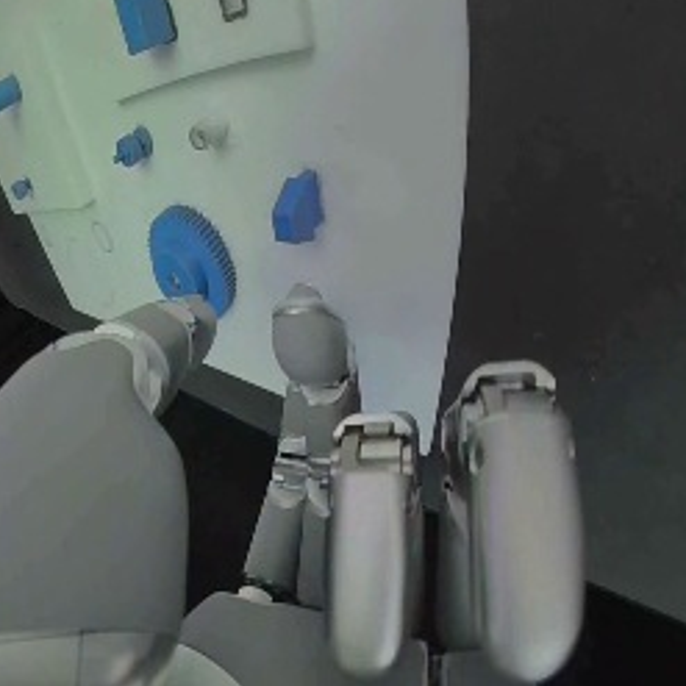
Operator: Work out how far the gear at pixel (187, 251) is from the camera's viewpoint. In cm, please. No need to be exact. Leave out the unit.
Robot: 20
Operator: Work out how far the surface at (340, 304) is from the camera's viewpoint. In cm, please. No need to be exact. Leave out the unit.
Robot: 19
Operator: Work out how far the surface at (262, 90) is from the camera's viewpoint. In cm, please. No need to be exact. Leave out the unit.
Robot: 14
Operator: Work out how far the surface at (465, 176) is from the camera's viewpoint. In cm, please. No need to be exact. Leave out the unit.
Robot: 14
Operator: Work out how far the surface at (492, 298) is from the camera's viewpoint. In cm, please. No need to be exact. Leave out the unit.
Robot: 16
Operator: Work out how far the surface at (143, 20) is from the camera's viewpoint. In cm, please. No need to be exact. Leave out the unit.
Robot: 11
